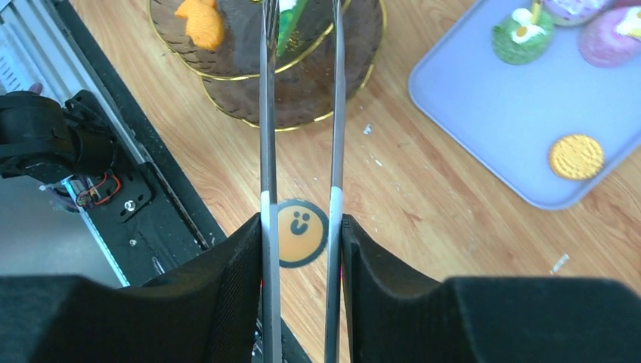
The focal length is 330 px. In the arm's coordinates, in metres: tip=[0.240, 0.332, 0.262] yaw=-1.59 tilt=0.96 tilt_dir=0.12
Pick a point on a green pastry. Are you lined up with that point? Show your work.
Green pastry: pixel (521, 38)
Going straight down, the gripper lands at: (351, 212)
Gap right in the picture ≈ 0.177 m
Gap up in the picture ≈ 0.177 m
Picture right, in the arm's axes = (cos(yaw), sin(yaw)) = (cos(-1.59), sin(-1.59)) = (-0.019, -1.000)
Picture up, in the arm's axes = (-sin(yaw), cos(yaw)) = (1.000, -0.019)
Move = gap right · picture right + gap up · picture up = 0.177 · (-0.019, -1.000) + 0.177 · (1.000, -0.019) = (0.174, -0.180) m
Goal = tip + move = (0.240, 0.332) + (0.174, -0.180) = (0.414, 0.152) m
Length of the move = √(0.174² + (-0.180)²) = 0.250 m
Lined up (within 0.02 m)? 0.250 ≥ 0.02, so no
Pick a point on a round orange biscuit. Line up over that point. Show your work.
Round orange biscuit: pixel (577, 155)
Going straight down, the gripper lands at: (351, 212)
Gap right in the picture ≈ 0.235 m
Gap up in the picture ≈ 0.061 m
Picture right, in the arm's axes = (cos(yaw), sin(yaw)) = (cos(-1.59), sin(-1.59)) = (-0.019, -1.000)
Picture up, in the arm's axes = (-sin(yaw), cos(yaw)) = (1.000, -0.019)
Move = gap right · picture right + gap up · picture up = 0.235 · (-0.019, -1.000) + 0.061 · (1.000, -0.019) = (0.057, -0.236) m
Goal = tip + move = (0.240, 0.332) + (0.057, -0.236) = (0.297, 0.096) m
Length of the move = √(0.057² + (-0.236)²) = 0.243 m
Lined up to begin with (within 0.02 m)? 0.243 ≥ 0.02, so no
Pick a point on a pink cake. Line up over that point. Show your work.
Pink cake: pixel (608, 48)
Going straight down, the gripper lands at: (351, 212)
Gap right in the picture ≈ 0.257 m
Gap up in the picture ≈ 0.164 m
Picture right, in the arm's axes = (cos(yaw), sin(yaw)) = (cos(-1.59), sin(-1.59)) = (-0.019, -1.000)
Picture up, in the arm's axes = (-sin(yaw), cos(yaw)) = (1.000, -0.019)
Move = gap right · picture right + gap up · picture up = 0.257 · (-0.019, -1.000) + 0.164 · (1.000, -0.019) = (0.159, -0.260) m
Goal = tip + move = (0.240, 0.332) + (0.159, -0.260) = (0.399, 0.072) m
Length of the move = √(0.159² + (-0.260)²) = 0.305 m
Lined up to begin with (within 0.02 m)? 0.305 ≥ 0.02, so no
